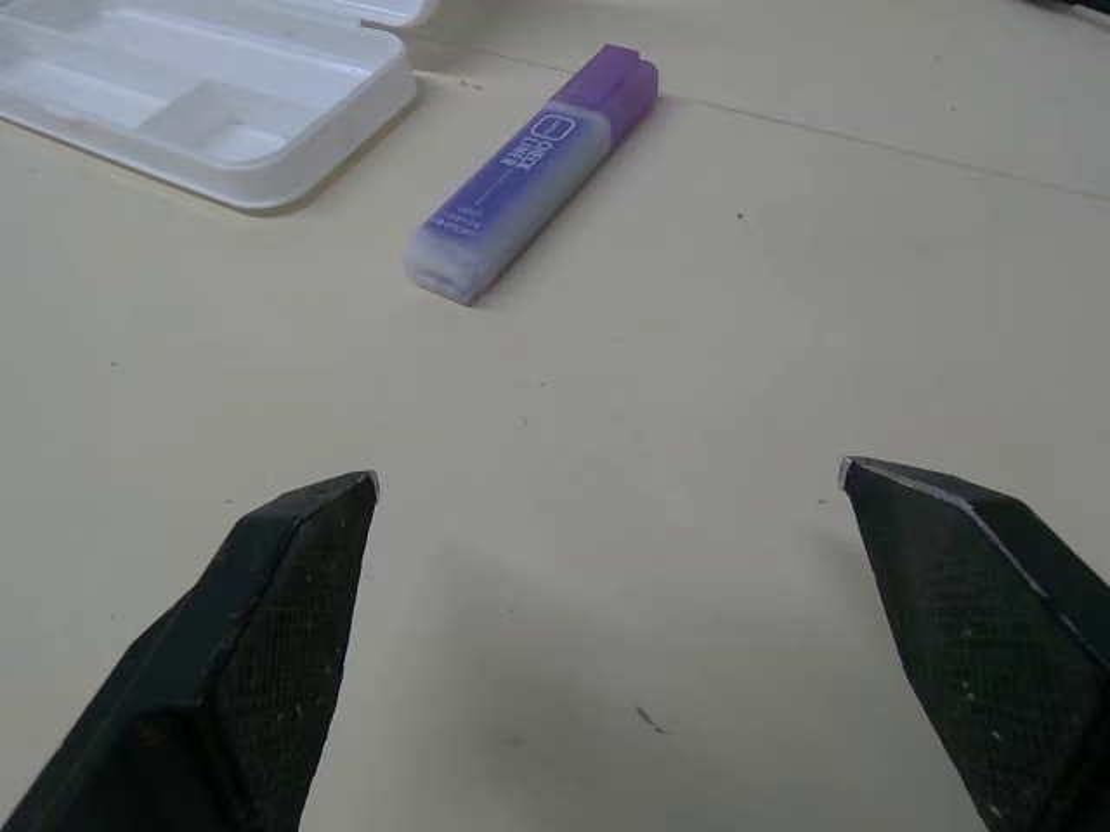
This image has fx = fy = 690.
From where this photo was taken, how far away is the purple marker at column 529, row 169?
Somewhere near 205 millimetres.
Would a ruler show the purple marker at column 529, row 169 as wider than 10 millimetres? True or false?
true
